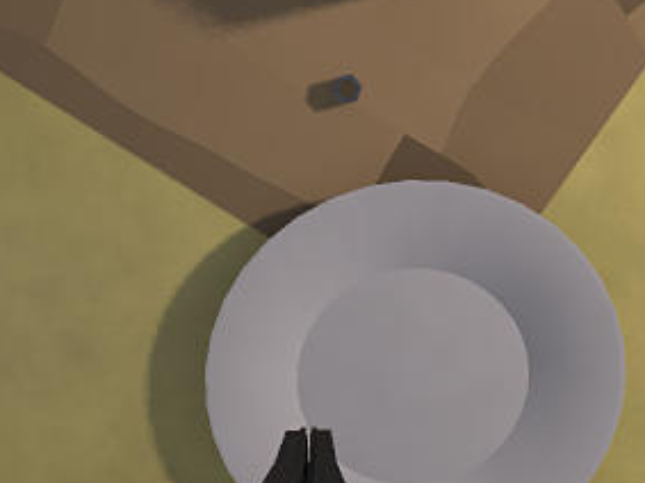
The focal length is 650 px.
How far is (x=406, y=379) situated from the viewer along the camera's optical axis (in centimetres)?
34.8

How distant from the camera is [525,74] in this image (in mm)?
320

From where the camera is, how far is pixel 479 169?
330 millimetres

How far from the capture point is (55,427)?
0.36 metres

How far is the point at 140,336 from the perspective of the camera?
0.35m

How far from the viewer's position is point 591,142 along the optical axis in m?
0.33

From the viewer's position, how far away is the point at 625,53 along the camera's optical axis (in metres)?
0.32

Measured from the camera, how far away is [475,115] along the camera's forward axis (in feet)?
1.06

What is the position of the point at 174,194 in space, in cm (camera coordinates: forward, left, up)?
(33.6, 7.6, 2.4)

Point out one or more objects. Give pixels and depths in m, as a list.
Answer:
- nut (354, 94): 0.323 m
- plate (425, 365): 0.346 m
